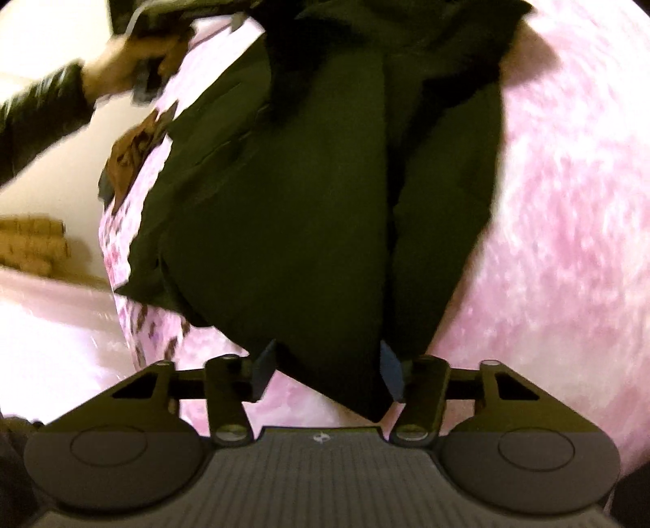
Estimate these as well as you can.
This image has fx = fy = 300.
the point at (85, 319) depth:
123.6 centimetres
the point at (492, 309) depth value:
14.1 centimetres
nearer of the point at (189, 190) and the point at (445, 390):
the point at (445, 390)
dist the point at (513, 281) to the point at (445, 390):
9.4 centimetres
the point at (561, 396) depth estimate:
10.6 centimetres
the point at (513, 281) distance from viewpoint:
13.7 centimetres
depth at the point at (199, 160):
39.9 centimetres
